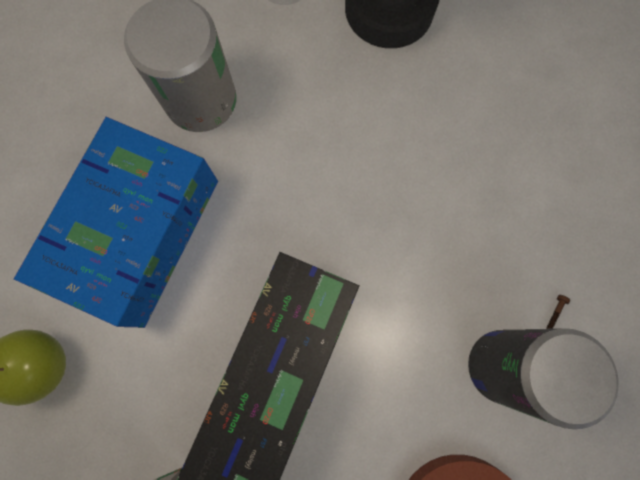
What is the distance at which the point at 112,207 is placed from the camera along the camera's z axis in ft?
1.29

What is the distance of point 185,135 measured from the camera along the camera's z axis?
1.564 ft

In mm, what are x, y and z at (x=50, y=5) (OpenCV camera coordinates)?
(-288, -250, 504)

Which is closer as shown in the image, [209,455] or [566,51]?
[209,455]

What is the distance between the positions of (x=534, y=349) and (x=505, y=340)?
2.06 inches

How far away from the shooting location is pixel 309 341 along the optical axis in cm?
36.9

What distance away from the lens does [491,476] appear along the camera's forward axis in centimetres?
39.5

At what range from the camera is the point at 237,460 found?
1.152 feet

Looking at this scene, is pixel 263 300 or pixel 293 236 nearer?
pixel 263 300

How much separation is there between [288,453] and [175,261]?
20.0cm

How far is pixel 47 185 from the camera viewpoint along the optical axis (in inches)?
18.30

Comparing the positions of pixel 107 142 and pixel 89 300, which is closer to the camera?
pixel 89 300

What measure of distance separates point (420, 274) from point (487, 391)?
11.8cm

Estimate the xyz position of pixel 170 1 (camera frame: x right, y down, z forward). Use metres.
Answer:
(-0.121, -0.193, 0.382)

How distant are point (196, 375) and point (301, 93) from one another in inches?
11.64

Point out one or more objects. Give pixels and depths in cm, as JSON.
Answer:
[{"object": "bolt", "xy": [558, 310], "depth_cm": 43.8}]

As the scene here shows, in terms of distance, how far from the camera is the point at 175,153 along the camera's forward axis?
0.40m

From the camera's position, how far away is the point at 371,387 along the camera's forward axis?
0.43 meters
